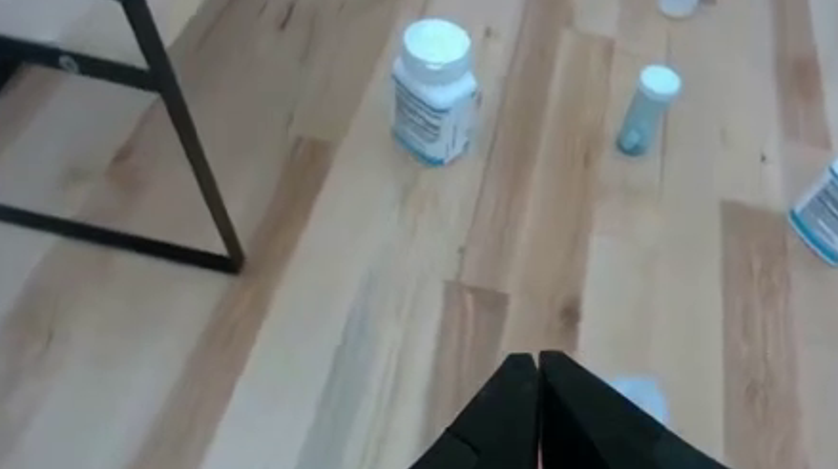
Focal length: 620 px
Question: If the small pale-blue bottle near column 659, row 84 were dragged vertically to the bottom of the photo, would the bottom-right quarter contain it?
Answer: yes

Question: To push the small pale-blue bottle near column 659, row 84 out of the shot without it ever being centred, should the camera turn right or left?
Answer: left

